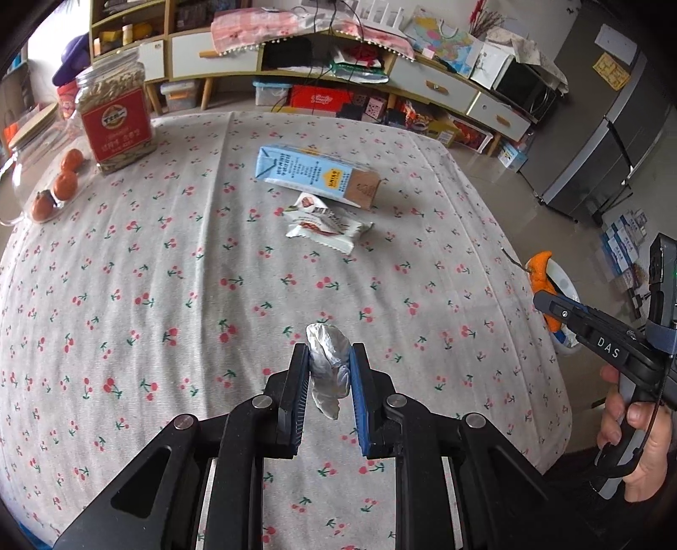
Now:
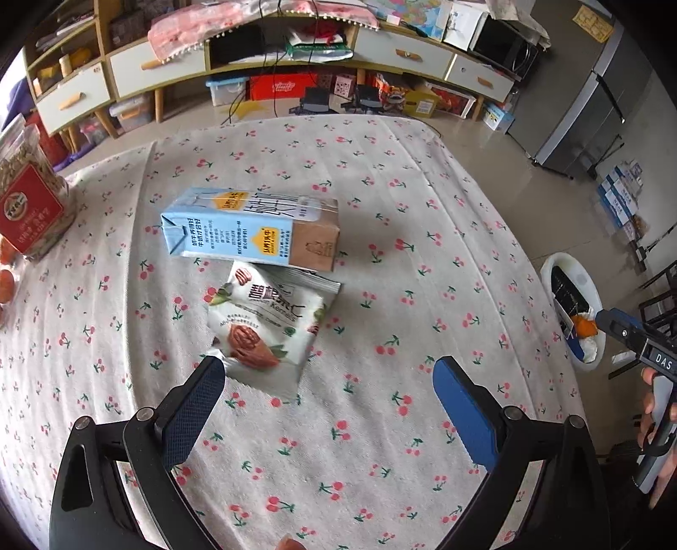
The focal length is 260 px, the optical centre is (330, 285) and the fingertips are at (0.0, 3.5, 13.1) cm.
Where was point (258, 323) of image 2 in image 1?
[321, 223]
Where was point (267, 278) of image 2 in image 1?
[325, 205]
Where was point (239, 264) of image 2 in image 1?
[306, 194]
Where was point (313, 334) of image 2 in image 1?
[352, 244]
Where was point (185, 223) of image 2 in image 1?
[278, 156]
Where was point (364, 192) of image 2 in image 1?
[391, 176]
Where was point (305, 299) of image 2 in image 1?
[349, 222]
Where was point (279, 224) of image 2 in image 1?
[344, 168]
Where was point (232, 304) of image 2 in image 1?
[302, 212]
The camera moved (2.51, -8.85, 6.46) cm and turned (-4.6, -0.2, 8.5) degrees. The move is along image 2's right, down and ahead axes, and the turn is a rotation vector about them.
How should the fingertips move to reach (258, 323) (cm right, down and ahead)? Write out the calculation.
Match in image 1: (321, 223)
Lens distortion: small
Without the rotation = (321, 223) rotated by (4.6, 0.2, -8.5) degrees = (311, 203)
Disparity in y = 203 - 323 = -120 px
Pixels from centre = 203 - 285 = -82 px
Depth = (focal length · move down - pixels from centre · move ahead) / disparity = (260 · (-8.85) - (-82) · 6.46) / (-120) = (-2301 - (-529.72)) / (-120) = -1771.28 / (-120) = 14.8 cm
Right of the camera ≈ -4.3 cm
Down from the camera ≈ 2.2 cm
From the fingertips = (right, down, depth) - fingertips = (-4.3, 2.2, 14.8) - (0.0, 3.5, 13.1) = (-4.3, -1.3, 1.7) cm
If I closed now, would that point be between the fingertips? no
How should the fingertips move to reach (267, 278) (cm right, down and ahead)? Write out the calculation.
Match in image 1: (325, 205)
Lens distortion: small
Without the rotation = (325, 205) rotated by (4.6, 0.2, -8.5) degrees = (312, 183)
Disparity in y = 183 - 278 = -95 px
Pixels from centre = 183 - 285 = -102 px
Depth = (focal length · move down - pixels from centre · move ahead) / disparity = (260 · (-8.85) - (-102) · 6.46) / (-95) = (-2301 - (-658.92)) / (-95) = -1642.08 / (-95) = 17.3 cm
Right of the camera = (x - centre x) · depth / focal length = (267 - 330) · 17.3 / 260 = -4.2 cm
Down from the camera = (y - centre y) · depth / focal length = (278 - 285) · 17.3 / 260 = -0.5 cm
From the fingertips = (right, down, depth) - fingertips = (-4.2, -0.5, 17.3) - (0.0, 3.5, 13.1) = (-4.2, -4.0, 4.2) cm
If I closed now, would that point be between the fingertips? no
